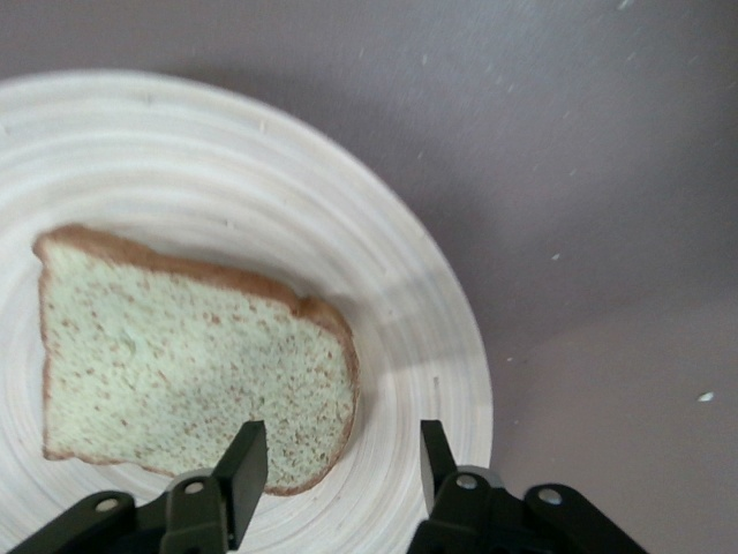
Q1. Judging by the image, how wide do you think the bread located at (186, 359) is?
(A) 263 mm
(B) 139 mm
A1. B

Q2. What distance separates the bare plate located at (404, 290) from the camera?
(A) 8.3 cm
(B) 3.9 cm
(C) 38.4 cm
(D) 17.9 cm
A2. D

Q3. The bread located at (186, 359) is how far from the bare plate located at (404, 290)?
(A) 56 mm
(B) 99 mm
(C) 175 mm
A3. B

